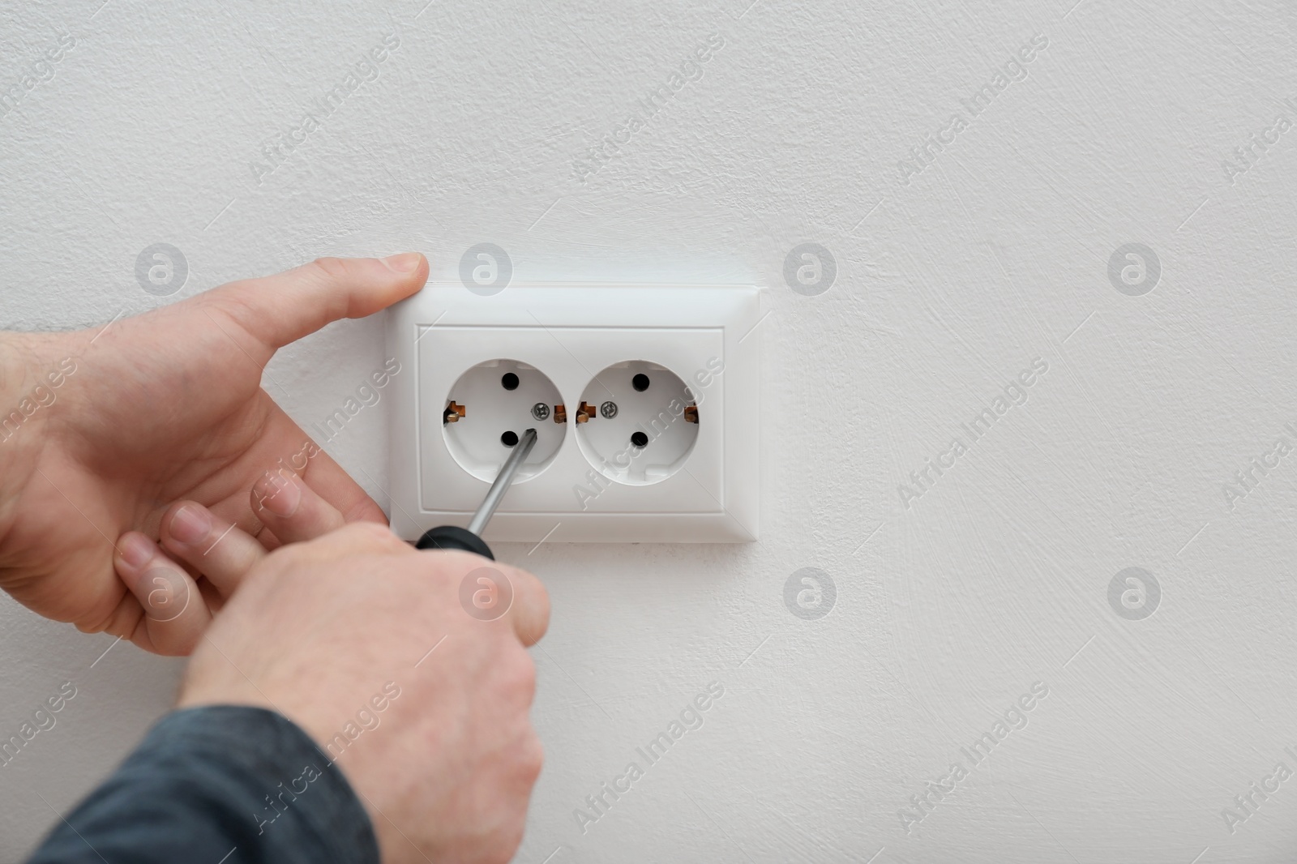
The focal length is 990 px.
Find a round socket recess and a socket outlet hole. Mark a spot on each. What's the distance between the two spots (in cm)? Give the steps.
Round socket recess: at (501, 418), depth: about 32.5 cm
Socket outlet hole: at (639, 423), depth: about 32.3 cm
Difference in the image plane: about 4.5 cm
Depth difference = 32.5 - 32.3 = 0.2 cm
Straight-line distance = sqrt(difference in the image plane^2 + depth difference^2) = sqrt(4.5^2 + 0.2^2) = 4.5 cm
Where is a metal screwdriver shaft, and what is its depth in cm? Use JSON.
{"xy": [484, 510], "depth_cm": 30.2}
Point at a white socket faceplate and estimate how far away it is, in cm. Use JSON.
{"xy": [575, 369], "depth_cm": 30.9}
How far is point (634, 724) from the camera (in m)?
0.334
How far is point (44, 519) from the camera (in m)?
0.298
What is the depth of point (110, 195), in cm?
32.0
